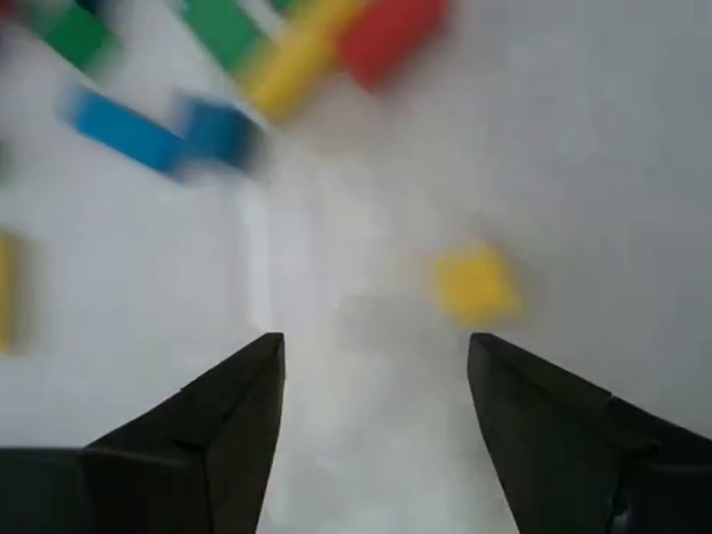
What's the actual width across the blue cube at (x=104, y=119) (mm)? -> 24 millimetres
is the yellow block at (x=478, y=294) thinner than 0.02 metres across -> nope
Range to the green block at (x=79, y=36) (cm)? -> 28.1 centimetres
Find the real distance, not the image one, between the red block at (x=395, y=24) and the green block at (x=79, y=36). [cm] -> 18.7 centimetres
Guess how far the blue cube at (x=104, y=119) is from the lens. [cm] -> 27.7 centimetres
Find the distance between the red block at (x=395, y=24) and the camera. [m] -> 0.227 metres
